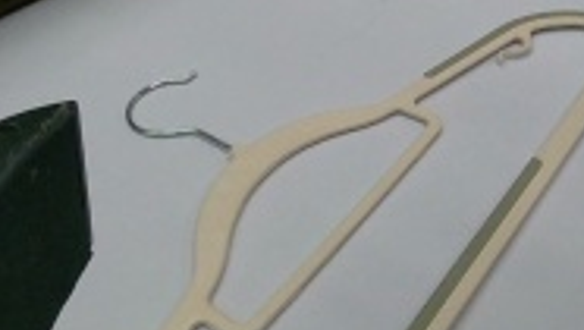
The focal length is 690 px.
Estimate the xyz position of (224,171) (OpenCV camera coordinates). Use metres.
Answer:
(-0.031, 0.002, 0.326)

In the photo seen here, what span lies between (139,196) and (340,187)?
0.304 ft

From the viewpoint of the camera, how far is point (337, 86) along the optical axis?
36.8 cm

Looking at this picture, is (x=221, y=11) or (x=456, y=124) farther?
(x=221, y=11)

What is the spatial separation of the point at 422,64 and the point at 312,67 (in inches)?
2.42

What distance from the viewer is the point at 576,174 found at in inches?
12.06

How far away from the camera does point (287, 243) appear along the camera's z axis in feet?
0.962

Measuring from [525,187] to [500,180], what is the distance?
12 mm

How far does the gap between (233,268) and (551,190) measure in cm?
14.2

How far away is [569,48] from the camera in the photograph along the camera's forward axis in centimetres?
37.6

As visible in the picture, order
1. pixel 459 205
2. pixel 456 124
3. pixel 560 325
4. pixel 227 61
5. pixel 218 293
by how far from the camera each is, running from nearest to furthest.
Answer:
pixel 560 325 < pixel 218 293 < pixel 459 205 < pixel 456 124 < pixel 227 61

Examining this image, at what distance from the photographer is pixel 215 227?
0.986 feet

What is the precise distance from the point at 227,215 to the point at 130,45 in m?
0.160

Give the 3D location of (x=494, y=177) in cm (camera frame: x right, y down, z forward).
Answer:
(9.2, 0.5, 31.0)

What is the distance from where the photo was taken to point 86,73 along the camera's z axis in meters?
0.395

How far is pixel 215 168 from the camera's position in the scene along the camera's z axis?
0.330 meters

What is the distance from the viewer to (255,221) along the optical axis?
11.98 inches

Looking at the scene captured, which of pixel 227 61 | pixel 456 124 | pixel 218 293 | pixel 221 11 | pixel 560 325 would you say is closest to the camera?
pixel 560 325

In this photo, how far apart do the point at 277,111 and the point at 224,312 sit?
12.3 centimetres

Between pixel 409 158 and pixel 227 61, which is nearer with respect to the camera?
pixel 409 158

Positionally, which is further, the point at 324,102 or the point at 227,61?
the point at 227,61

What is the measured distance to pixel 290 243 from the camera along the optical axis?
0.293m

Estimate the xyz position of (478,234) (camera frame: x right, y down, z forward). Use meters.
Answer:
(0.078, 0.028, 0.286)
